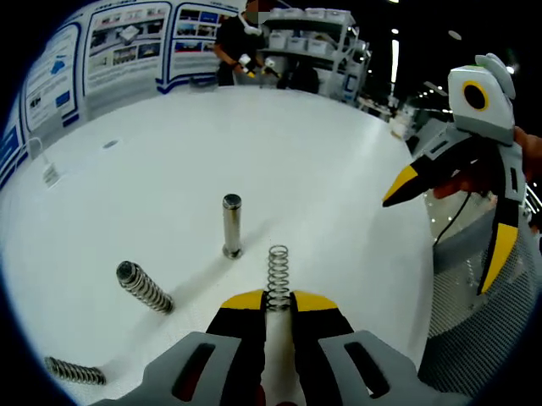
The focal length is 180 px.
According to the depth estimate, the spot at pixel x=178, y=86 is 157.7cm from the camera.
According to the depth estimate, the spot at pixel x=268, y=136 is 34.1cm from the camera.
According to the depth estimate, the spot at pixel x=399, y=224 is 20.9cm from the camera.
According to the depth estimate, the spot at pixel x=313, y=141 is 36.4cm from the camera.
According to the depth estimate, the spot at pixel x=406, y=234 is 19.5cm from the camera.
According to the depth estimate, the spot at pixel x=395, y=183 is 14.8cm from the camera.
